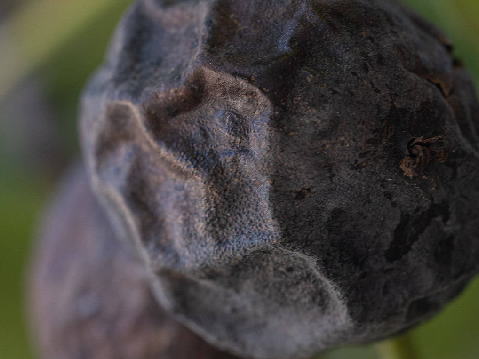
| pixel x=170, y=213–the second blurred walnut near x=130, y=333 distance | 3.0 centimeters |
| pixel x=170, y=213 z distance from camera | 10.6 centimeters |
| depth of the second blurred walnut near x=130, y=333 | 13.1 centimeters |
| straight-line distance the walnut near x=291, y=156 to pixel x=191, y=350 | 4.1 centimeters |
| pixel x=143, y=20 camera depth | 11.1 centimeters |
